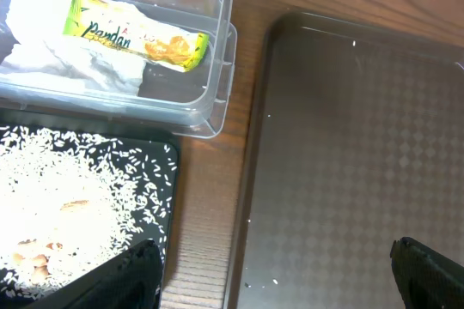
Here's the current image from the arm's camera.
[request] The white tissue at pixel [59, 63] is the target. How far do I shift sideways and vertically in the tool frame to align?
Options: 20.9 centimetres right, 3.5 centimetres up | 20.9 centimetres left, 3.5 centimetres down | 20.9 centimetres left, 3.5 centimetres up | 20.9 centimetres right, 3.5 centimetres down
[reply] 20.9 centimetres left, 3.5 centimetres up
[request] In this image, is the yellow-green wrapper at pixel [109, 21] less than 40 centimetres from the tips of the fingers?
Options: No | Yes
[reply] Yes
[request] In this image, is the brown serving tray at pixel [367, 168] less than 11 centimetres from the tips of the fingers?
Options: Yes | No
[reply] No
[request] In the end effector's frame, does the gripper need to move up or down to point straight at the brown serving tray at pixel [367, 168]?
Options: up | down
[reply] down
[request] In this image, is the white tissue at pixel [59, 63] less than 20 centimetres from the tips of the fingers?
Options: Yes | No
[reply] No
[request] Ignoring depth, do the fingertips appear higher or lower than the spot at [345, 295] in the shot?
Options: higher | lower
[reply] higher
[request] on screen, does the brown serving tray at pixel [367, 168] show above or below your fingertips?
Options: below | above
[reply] above
